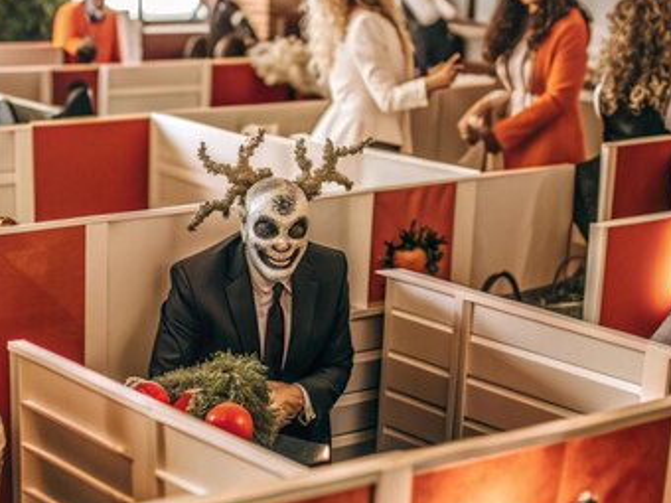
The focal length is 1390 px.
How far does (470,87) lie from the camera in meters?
8.02

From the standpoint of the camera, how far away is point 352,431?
4007 millimetres

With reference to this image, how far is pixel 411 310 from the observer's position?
3758mm

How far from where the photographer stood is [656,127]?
18.3 ft

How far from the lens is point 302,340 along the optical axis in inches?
141

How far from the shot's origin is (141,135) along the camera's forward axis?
231 inches

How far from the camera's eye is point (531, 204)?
5.03m

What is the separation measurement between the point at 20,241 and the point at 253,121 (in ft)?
9.95

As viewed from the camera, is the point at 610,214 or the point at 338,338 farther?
the point at 610,214

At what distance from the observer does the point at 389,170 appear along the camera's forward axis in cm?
520

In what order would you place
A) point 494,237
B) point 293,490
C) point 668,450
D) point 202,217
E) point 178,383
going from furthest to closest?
point 494,237
point 202,217
point 178,383
point 668,450
point 293,490

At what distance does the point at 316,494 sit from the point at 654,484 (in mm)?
809

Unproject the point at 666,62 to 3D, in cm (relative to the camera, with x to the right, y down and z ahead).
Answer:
(128, -74, 553)

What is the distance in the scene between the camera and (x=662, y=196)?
18.2 feet

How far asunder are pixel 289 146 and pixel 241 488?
335cm

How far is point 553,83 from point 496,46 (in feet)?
1.13

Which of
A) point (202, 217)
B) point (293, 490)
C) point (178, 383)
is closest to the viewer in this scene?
point (293, 490)

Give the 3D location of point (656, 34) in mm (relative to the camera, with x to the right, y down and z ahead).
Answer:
(1213, -825, 5399)

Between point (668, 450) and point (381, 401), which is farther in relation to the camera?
point (381, 401)

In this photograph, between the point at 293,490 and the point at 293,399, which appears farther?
the point at 293,399

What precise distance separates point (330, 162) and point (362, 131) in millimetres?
1970

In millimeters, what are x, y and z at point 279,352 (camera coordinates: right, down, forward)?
(-145, 260, 3594)

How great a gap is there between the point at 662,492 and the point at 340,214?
5.92ft
